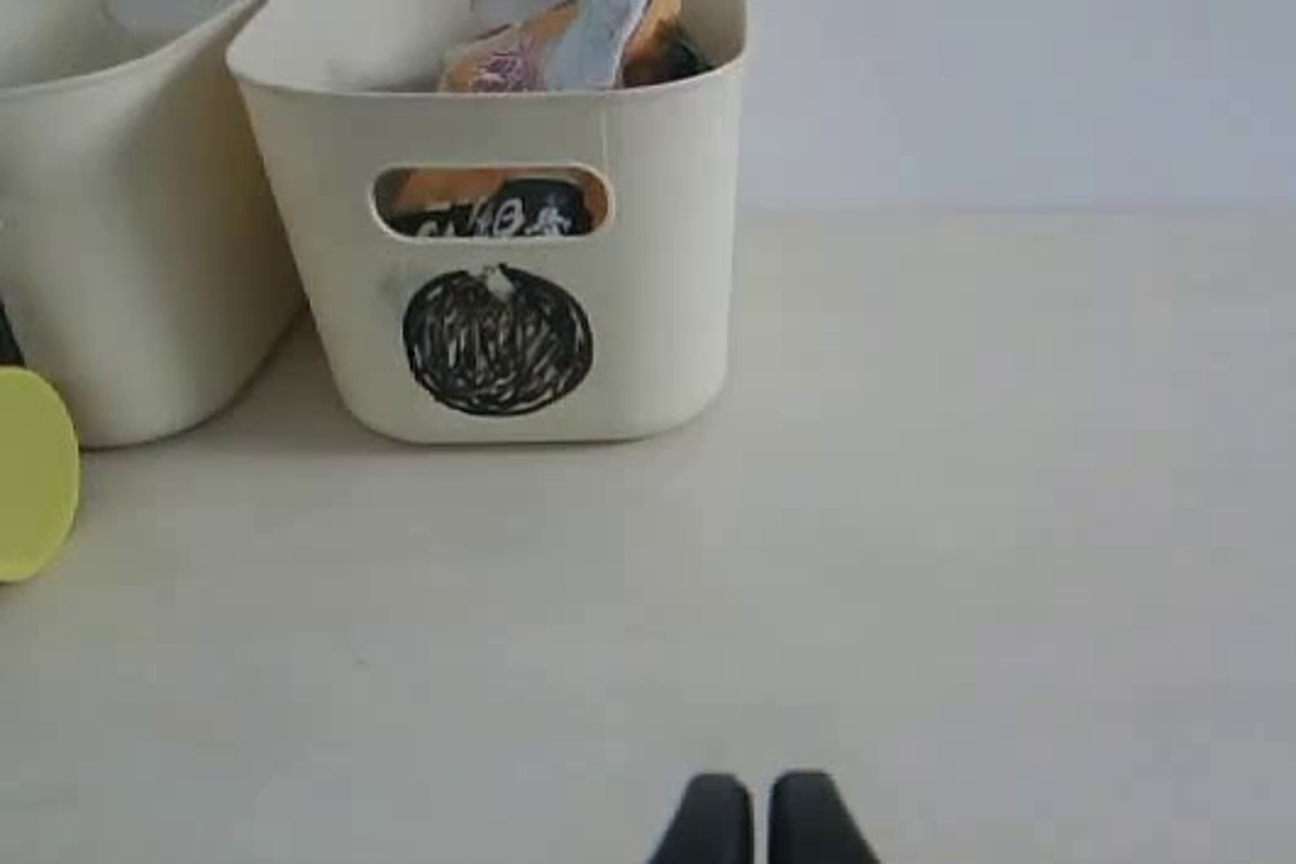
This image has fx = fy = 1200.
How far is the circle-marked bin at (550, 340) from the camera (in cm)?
42.0
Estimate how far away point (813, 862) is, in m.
0.10
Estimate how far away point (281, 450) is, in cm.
47.5
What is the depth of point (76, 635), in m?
0.39
